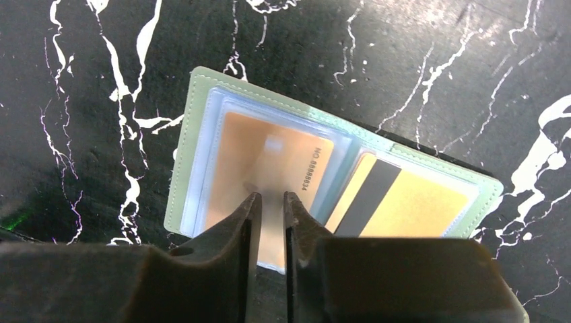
(1) To crop this photo so the yellow card at (418, 205) is cut out but the orange card at (269, 155) stays in, which side should be trimmed: left or right? Format: JSON
Solution: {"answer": "right"}
(2) If the photo were rotated 180 degrees, which side would the holder at (180, 182) end up on, right or left? Format: JSON
Solution: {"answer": "right"}
(3) From the camera's view, is it false that the yellow card at (418, 205) is to the left of the gripper? Format: JSON
Solution: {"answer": "yes"}
(4) To drag a selection box from the center of the orange card at (269, 155) to the center of the yellow card at (418, 205) in top-origin pixel coordinates, would the y displacement be negative or positive? Format: JSON
Solution: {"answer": "positive"}
